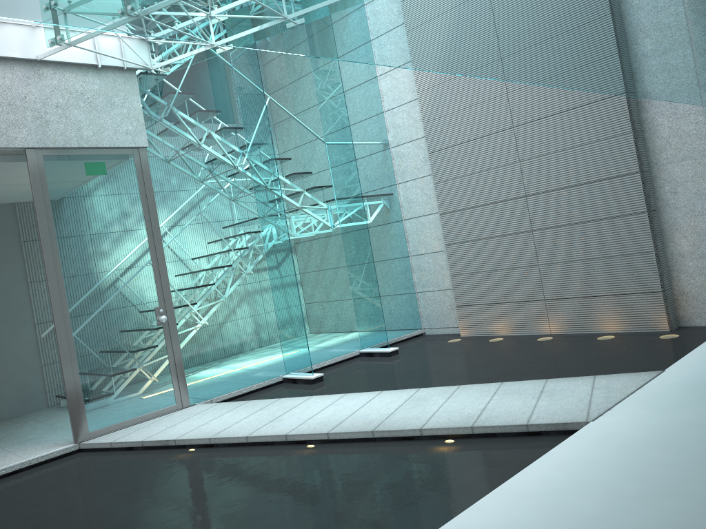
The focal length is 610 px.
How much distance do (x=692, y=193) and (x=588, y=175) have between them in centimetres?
76

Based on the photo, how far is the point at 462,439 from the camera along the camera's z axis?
303 cm

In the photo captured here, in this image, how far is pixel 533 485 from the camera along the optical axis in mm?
2222

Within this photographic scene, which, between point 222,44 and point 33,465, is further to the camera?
point 33,465

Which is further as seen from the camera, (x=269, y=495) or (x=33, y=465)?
(x=33, y=465)

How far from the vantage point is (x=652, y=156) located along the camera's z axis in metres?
4.78

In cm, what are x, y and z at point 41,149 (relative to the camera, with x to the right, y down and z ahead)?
(-217, -66, 425)

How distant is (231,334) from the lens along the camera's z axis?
5.07 metres

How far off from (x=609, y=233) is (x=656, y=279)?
495 millimetres

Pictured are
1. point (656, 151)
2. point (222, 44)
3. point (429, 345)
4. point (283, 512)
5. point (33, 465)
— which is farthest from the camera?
point (429, 345)

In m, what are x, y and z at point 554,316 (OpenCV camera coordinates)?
(1.76, 0.64, 5.33)

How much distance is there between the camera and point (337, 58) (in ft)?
6.48

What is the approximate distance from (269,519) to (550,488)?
44.0 inches

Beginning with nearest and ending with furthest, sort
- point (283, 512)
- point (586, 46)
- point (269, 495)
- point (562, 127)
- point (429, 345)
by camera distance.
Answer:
1. point (283, 512)
2. point (269, 495)
3. point (586, 46)
4. point (562, 127)
5. point (429, 345)

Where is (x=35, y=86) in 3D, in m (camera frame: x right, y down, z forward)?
(-2.21, -1.09, 4.25)

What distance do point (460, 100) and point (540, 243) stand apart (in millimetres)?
1545

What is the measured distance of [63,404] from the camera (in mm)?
5749

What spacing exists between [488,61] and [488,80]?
122 inches

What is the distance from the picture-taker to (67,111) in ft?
14.4

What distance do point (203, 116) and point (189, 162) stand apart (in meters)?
0.44

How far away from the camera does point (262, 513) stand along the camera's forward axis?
2.56 meters

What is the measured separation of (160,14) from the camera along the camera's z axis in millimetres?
1563
